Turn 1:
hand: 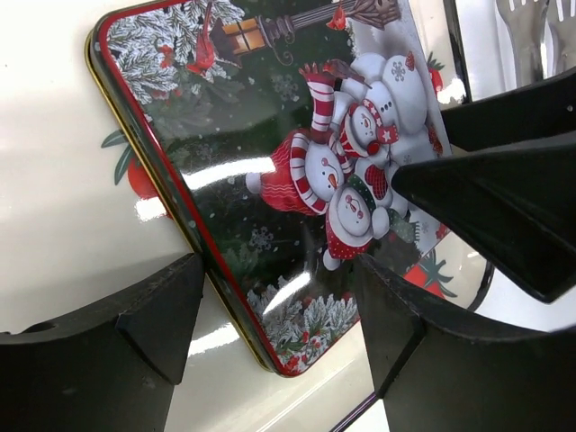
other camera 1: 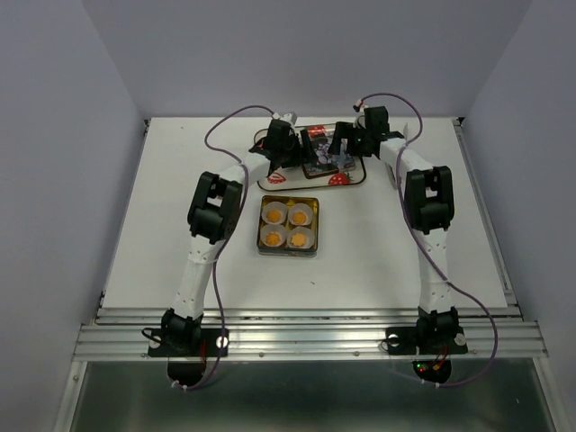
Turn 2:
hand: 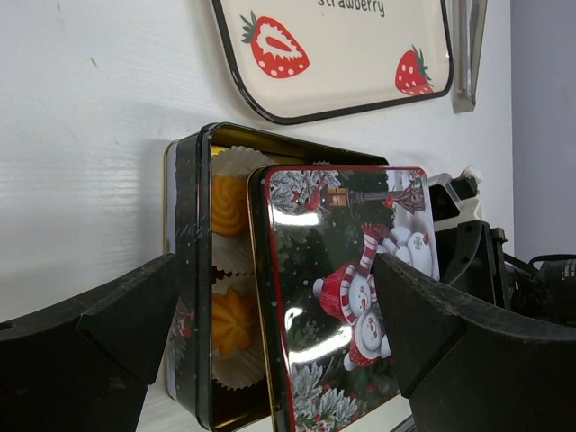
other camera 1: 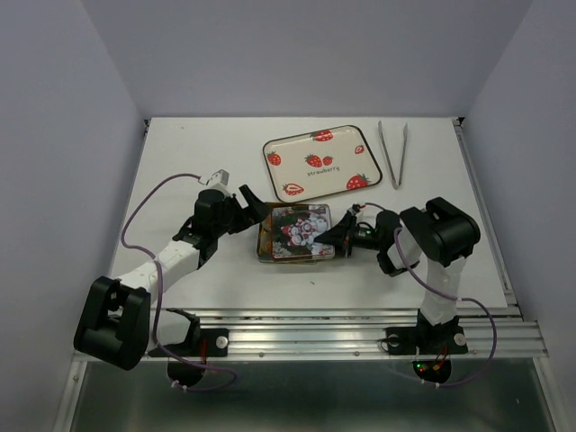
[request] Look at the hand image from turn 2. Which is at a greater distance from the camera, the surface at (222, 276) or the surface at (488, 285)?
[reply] surface at (488, 285)
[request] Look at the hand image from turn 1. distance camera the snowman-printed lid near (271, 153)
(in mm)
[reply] 144
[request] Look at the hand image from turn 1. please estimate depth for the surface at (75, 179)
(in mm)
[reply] 124
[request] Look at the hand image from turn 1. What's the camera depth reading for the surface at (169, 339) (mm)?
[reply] 108
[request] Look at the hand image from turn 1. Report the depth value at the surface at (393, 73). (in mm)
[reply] 181
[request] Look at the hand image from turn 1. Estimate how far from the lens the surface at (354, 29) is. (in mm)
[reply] 166
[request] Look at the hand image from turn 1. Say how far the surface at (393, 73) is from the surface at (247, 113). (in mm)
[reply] 90
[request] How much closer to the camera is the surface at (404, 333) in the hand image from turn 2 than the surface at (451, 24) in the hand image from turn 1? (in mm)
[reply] 125
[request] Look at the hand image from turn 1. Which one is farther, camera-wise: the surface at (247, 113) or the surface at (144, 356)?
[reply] surface at (247, 113)
